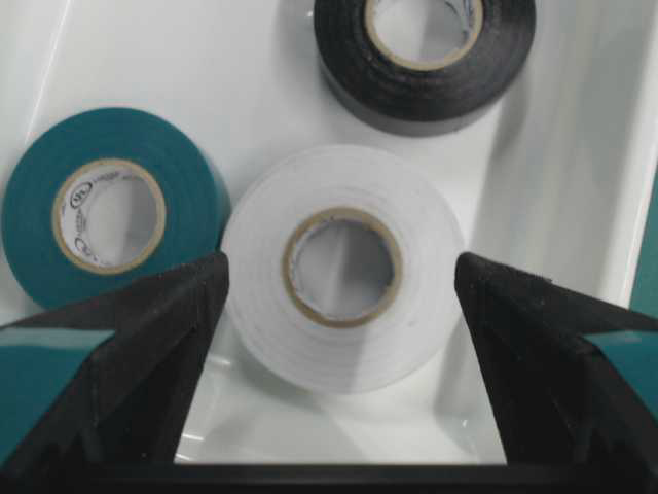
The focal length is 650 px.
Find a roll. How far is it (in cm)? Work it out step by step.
Location: (341, 244)
Endpoints: (342, 146), (342, 393)
Apparent span = 393 − 146 = 247 px
Physical span ≈ 7.5 cm
Distance from the camera = focal length × physical span / apparent span = 650 × 7.5 / 247 = 19.7 cm
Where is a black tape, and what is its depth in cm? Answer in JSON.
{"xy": [398, 98], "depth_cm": 20.3}
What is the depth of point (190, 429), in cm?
21.4
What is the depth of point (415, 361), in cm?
19.6
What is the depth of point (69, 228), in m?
0.209
